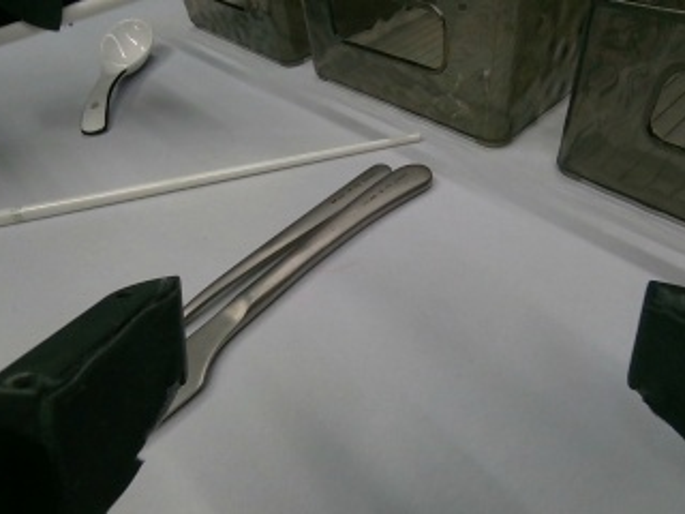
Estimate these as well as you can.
### How much more remote from the camera is the small white spoon located at 114,65 than the spot at pixel 125,232?
1. 2.8 cm
2. 6.0 cm
3. 1.3 cm
4. 13.0 cm
4.

### I need the actual distance from the loose chopstick located at 195,180 to the small white spoon located at 114,65, not the on-screen one.
1. 10.2 cm
2. 5.6 cm
3. 18.6 cm
3.

### Is the spot at pixel 335,437 set back farther from the camera than the spot at pixel 148,217?
1. Yes
2. No
2.

